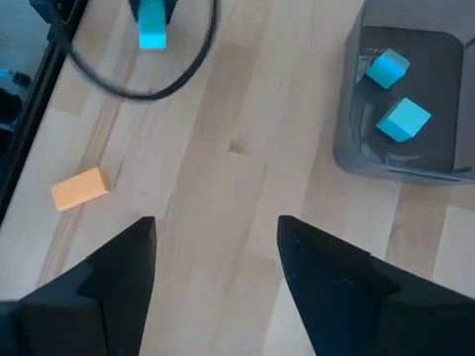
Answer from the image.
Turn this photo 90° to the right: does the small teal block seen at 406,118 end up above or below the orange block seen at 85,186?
Below
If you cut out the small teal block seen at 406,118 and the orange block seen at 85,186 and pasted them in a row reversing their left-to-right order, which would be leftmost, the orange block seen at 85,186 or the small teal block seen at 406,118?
The small teal block
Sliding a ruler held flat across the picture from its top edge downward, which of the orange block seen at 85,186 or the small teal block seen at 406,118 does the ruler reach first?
The small teal block
